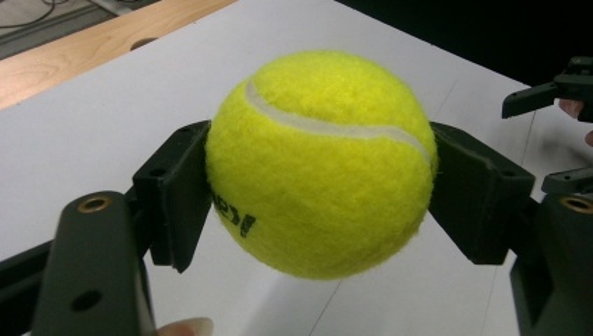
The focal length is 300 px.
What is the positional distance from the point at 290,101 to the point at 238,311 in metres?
0.152

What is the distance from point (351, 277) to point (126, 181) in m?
0.179

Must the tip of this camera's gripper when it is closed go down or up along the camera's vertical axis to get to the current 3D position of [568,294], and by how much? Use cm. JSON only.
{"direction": "down", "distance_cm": 2.1}

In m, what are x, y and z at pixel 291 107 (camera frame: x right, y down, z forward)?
(-0.001, -0.015, 0.076)

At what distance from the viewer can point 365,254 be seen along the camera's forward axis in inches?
3.13

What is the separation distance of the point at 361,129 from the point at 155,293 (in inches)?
6.75

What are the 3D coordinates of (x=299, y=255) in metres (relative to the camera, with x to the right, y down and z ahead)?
(0.001, 0.023, 0.081)

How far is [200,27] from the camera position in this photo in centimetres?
36.9

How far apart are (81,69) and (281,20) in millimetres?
245

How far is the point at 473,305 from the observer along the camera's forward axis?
206 millimetres

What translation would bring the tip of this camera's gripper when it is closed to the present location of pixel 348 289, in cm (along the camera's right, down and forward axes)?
(2.5, 7.8, 8.9)

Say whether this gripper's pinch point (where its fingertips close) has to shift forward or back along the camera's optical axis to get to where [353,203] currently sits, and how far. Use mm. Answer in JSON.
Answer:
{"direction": "back", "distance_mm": 38}

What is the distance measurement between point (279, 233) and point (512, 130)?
0.352 metres

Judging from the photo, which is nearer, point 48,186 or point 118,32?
point 48,186

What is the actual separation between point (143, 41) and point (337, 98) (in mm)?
384

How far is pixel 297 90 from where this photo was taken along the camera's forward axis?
0.078 m

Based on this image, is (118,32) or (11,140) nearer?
(11,140)

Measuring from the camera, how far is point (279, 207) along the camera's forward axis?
0.077 m

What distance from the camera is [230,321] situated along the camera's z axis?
0.588 ft

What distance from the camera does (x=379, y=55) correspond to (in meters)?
0.385

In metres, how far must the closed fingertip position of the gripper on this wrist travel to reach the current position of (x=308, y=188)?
0.039

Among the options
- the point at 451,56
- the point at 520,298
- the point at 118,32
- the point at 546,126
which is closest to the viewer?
the point at 520,298

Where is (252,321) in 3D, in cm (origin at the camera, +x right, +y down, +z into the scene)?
(-2.6, 9.2, 18.1)

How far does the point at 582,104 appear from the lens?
25.7 cm

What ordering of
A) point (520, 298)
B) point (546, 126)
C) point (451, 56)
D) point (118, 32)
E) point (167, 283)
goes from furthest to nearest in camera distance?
point (451, 56) → point (118, 32) → point (546, 126) → point (167, 283) → point (520, 298)

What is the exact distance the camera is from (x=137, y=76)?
29.9 centimetres
